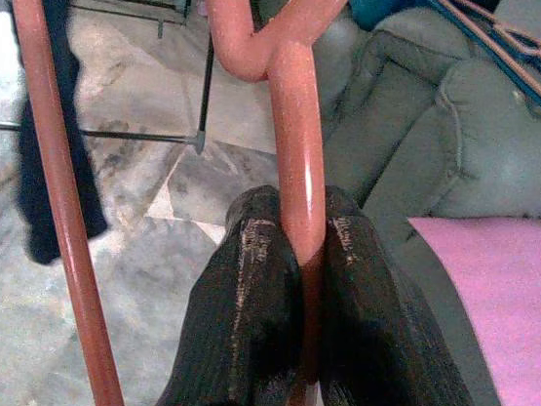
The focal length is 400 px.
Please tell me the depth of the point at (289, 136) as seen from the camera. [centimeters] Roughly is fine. Relative to the camera, the point at (289, 136) sits at a depth of 7 centimetres.
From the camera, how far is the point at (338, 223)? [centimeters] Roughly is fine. The point at (338, 223) appears at a camera distance of 7 centimetres.
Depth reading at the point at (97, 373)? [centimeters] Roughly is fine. The photo places the point at (97, 373) at a depth of 12 centimetres.
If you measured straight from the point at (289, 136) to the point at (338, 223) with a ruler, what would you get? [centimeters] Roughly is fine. As the crow flies, the point at (289, 136) to the point at (338, 223) is 2 centimetres.
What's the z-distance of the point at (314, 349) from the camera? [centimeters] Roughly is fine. The point at (314, 349) lies at roughly 7 centimetres from the camera.
